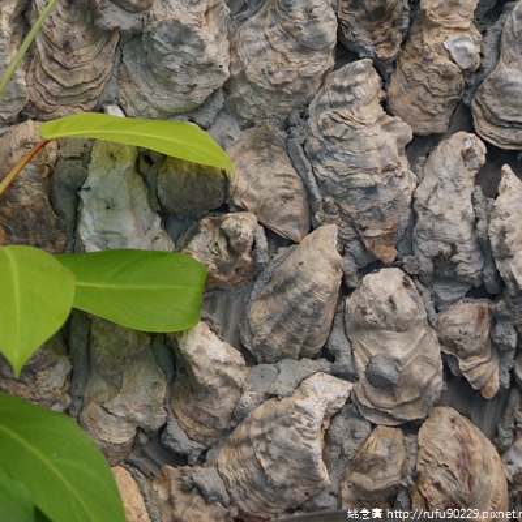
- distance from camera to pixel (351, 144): 689 millimetres
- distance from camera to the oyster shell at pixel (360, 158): 690 millimetres
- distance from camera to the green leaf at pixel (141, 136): 608 millimetres
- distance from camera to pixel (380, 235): 709 millimetres
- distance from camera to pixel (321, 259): 683 millimetres
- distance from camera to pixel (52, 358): 697 millimetres
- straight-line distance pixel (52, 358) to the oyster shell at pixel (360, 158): 224 millimetres
